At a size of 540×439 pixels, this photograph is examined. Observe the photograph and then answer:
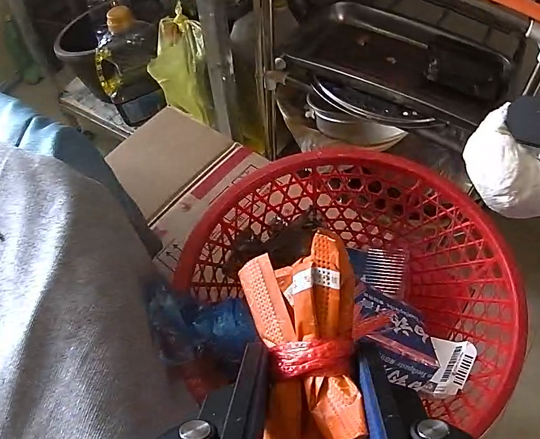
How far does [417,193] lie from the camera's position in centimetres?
30.7

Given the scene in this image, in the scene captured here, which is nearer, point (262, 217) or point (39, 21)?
point (262, 217)

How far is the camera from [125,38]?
67.2 cm

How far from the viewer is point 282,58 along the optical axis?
1.650 feet

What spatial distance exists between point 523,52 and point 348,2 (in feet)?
1.12

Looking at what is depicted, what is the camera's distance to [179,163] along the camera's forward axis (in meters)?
0.49

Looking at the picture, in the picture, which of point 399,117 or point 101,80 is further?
point 101,80

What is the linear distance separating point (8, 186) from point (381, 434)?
0.865 feet

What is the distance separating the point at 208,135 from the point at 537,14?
0.41 meters

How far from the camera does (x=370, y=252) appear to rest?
34.8 cm

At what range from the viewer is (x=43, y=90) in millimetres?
1305

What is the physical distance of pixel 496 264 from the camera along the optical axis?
261 mm

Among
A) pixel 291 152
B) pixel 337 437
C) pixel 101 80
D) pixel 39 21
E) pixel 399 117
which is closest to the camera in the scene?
pixel 337 437

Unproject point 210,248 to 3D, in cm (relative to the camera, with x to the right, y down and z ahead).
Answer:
(-4.3, 2.1, 28.5)

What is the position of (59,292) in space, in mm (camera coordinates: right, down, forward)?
(-112, 36, 190)

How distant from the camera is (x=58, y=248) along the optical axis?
201 mm

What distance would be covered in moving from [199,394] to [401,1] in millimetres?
753

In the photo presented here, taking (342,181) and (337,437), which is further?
(342,181)

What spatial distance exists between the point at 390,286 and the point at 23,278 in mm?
276

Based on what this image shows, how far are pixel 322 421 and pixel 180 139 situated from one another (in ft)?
1.50

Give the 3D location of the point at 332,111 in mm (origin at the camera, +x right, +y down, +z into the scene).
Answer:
(90, -160, 574)

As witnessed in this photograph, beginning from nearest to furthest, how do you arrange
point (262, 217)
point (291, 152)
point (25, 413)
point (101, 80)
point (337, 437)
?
point (337, 437) → point (25, 413) → point (262, 217) → point (291, 152) → point (101, 80)

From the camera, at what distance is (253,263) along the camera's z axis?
13.3cm
